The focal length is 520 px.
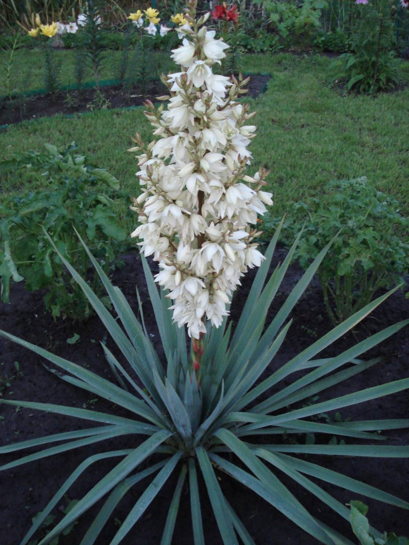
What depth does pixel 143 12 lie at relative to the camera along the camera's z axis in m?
9.28

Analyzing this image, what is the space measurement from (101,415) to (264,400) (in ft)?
2.25

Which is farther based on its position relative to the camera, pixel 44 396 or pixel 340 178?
pixel 340 178

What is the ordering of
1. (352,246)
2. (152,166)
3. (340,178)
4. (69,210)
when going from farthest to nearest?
(340,178) → (69,210) → (352,246) → (152,166)

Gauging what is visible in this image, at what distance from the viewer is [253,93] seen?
21.2 feet

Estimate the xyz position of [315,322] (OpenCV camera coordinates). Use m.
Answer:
(0.64, 0.29, 2.98)

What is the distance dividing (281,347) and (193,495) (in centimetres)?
112

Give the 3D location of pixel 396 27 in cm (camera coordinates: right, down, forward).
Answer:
(282, -359, 757)

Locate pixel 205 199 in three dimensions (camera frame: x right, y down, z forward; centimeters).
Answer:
(0, -22, 158)

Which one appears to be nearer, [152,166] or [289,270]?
[152,166]

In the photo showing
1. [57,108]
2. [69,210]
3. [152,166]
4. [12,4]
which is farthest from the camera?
[12,4]

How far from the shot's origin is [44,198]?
97.2 inches

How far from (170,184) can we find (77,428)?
4.58ft

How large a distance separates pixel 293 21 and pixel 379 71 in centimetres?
227

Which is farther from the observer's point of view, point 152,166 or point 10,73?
point 10,73

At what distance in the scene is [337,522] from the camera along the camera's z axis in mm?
2012

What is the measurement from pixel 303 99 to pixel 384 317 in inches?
156

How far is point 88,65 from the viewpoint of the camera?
663 cm

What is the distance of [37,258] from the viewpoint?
2.42m

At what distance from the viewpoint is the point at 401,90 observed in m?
6.43

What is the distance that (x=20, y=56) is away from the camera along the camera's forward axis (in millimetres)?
8023

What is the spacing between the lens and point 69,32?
8.61 metres

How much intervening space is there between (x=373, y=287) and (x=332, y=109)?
3.78 m
